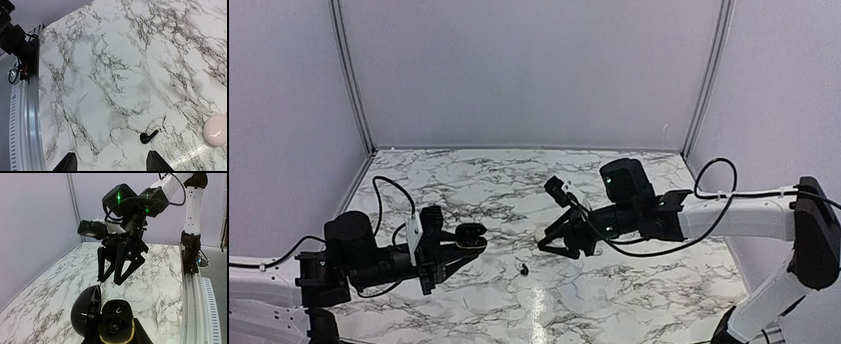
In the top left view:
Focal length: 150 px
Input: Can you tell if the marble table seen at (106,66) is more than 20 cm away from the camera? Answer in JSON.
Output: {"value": true}
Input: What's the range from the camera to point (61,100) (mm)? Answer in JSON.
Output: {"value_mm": 327}
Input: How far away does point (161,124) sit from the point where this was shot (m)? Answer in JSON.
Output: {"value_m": 0.234}
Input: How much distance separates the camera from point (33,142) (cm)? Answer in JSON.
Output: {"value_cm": 29.4}
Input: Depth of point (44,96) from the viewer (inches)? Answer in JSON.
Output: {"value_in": 13.9}
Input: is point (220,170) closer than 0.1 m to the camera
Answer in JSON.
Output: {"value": false}
